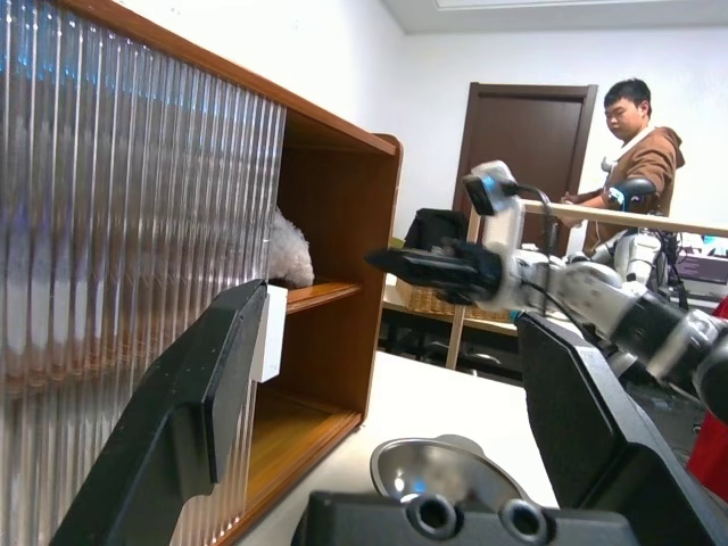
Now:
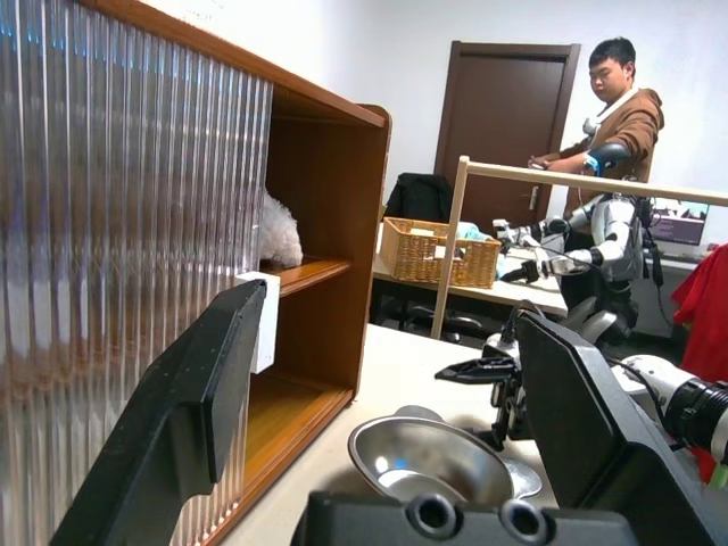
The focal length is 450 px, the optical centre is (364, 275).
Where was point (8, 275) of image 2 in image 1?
[32, 268]
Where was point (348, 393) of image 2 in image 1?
[357, 416]
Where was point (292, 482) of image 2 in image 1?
[298, 501]
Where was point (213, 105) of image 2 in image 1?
[228, 124]
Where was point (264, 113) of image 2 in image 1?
[277, 134]
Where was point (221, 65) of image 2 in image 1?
[237, 88]
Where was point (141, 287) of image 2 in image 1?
[152, 292]
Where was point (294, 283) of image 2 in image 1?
[303, 301]
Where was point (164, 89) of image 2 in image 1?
[183, 108]
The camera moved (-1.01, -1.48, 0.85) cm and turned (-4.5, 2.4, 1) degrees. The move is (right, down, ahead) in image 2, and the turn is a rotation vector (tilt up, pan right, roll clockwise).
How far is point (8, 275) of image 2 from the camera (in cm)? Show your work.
In image 1: (32, 268)
Lens distortion: small
Without the rotation = (32, 268) rotated by (4.5, -2.4, -1) degrees = (0, 238)
Disparity in y = 238 − 275 = -37 px
Pixels from centre = 238 − 275 = -37 px
Depth = (focal length × move down − pixels from centre × move ahead) ÷ disparity = (450 × (-1.48) − (-37) × 0.85) ÷ (-37) = (-666 − (-31.45)) ÷ (-37) = -634.55 ÷ (-37) = 17.1 cm
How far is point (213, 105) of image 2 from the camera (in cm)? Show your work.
In image 1: (228, 124)
Lens distortion: small
Without the rotation = (228, 124) rotated by (4.5, -2.4, -1) degrees = (200, 84)
Disparity in y = 84 − 105 = -21 px
Pixels from centre = 84 − 275 = -191 px
Depth = (focal length × move down − pixels from centre × move ahead) ÷ disparity = (450 × (-1.48) − (-191) × 0.85) ÷ (-21) = (-666 − (-162.35)) ÷ (-21) = -503.65 ÷ (-21) = 24.0 cm
